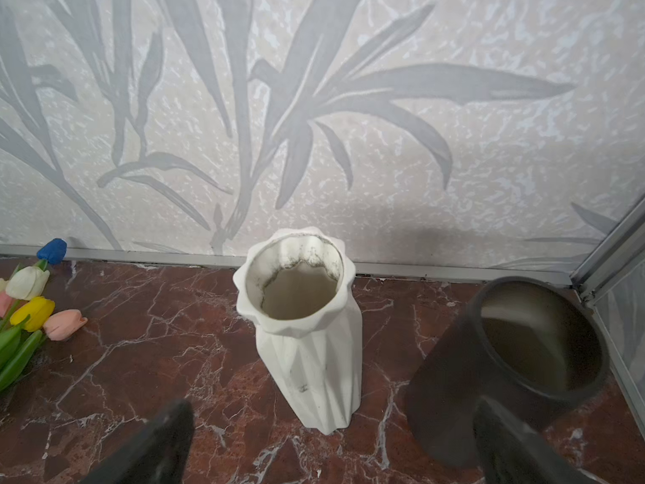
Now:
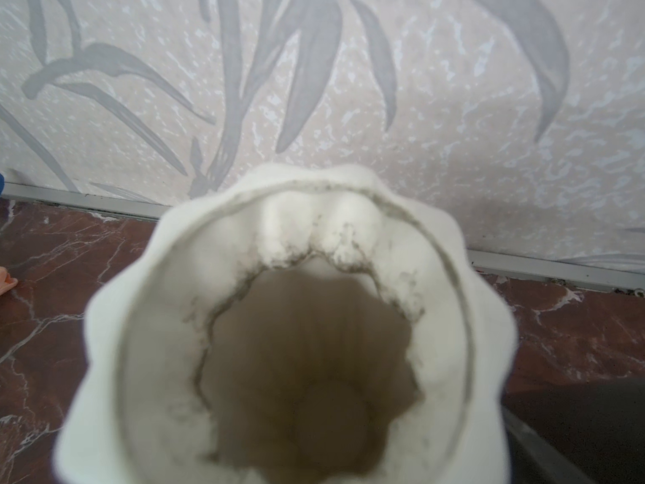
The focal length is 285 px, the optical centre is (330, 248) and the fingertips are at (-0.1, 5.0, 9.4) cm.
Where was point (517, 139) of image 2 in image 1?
[433, 189]
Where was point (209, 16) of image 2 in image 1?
[232, 135]
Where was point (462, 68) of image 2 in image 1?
[388, 152]
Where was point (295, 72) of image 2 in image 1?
[286, 161]
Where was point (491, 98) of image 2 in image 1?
[409, 167]
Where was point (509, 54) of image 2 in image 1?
[413, 144]
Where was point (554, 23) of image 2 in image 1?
[432, 128]
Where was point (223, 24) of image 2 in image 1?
[240, 138]
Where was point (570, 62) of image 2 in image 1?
[448, 146]
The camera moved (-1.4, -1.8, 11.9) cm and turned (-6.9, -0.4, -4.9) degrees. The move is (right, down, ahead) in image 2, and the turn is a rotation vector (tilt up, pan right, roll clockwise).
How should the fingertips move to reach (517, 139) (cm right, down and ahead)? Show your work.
In image 1: (433, 189)
Lens distortion: small
With the camera's turn undone = (433, 189) rotated by (6.9, 0.4, 4.9) degrees = (445, 162)
Parallax in x = 445 - 517 = -72 px
Pixels from centre = 445 - 330 = 115 px
Depth = (focal length × move right - pixels from centre × move ahead) / parallax = (285 × (-1.4) - 115 × 11.9) / (-72) = (-399 - 1368.5) / (-72) = -1767.5 / (-72) = 24.5 cm
Right of the camera ≈ 16.1 cm
Down from the camera ≈ -8.8 cm
Offset = (right, down, depth) - fingertips = (16.1, -8.8, 24.5) - (-0.1, 5.0, 9.4) = (16.2, -13.8, 15.1) cm
Would closing now pinch that exact spot? no
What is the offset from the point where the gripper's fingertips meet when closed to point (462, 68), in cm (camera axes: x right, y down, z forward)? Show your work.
In image 1: (388, 152)
Lens distortion: small
With the camera's turn undone = (388, 152) rotated by (6.9, 0.4, 4.9) degrees = (403, 118)
Parallax in x = 403 - 462 = -59 px
Pixels from centre = 403 - 330 = 73 px
Depth = (focal length × move right - pixels from centre × move ahead) / parallax = (285 × (-1.4) - 73 × 11.9) / (-59) = (-399 - 868.7) / (-59) = -1267.7 / (-59) = 21.5 cm
Right of the camera ≈ 10.0 cm
Down from the camera ≈ -12.7 cm
Offset = (right, down, depth) - fingertips = (10.0, -12.7, 21.5) - (-0.1, 5.0, 9.4) = (10.1, -17.7, 12.1) cm
Would closing now pinch that exact spot? no
